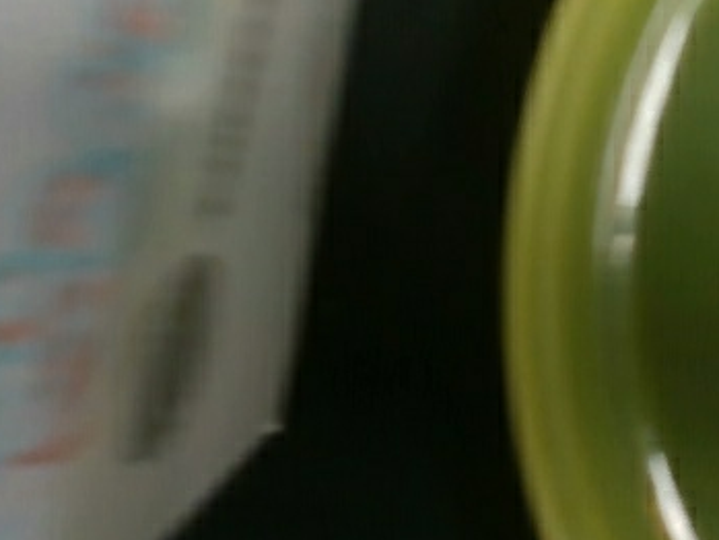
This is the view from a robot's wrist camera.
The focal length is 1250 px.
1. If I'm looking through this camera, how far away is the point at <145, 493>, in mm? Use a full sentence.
The distance between the lens and the point at <145, 493> is 91 mm.
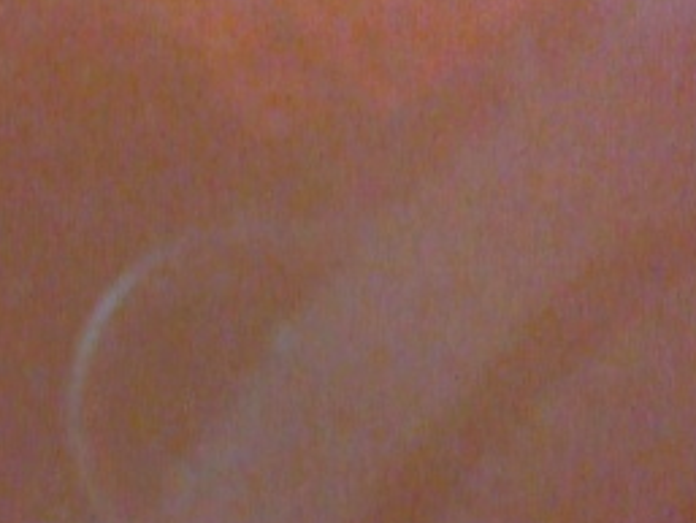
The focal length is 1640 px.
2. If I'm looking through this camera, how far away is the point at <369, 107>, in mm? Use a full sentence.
The distance between the lens and the point at <369, 107> is 49 mm.
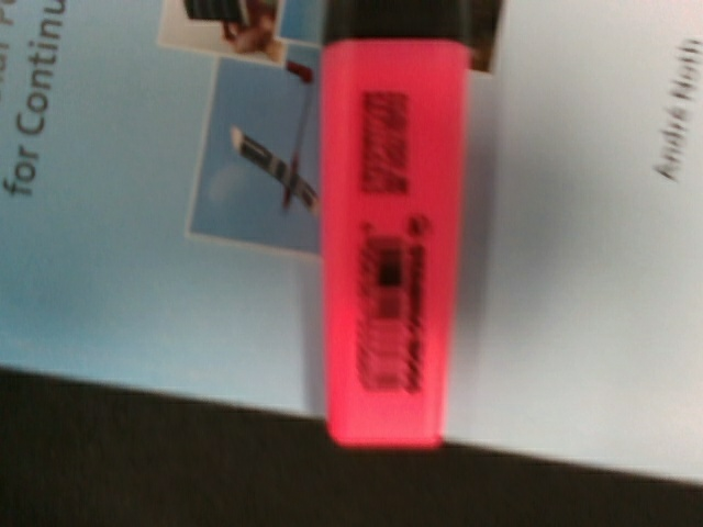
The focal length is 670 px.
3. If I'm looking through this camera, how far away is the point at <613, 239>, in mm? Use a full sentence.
The distance between the lens and the point at <613, 239> is 134 mm.
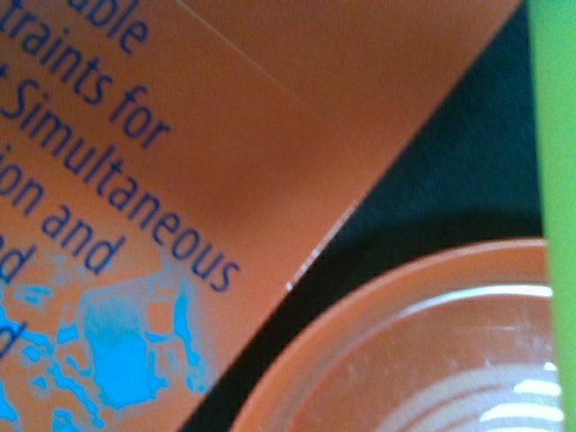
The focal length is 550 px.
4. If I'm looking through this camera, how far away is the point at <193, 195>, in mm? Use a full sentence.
The distance between the lens and the point at <193, 195> is 153 mm.
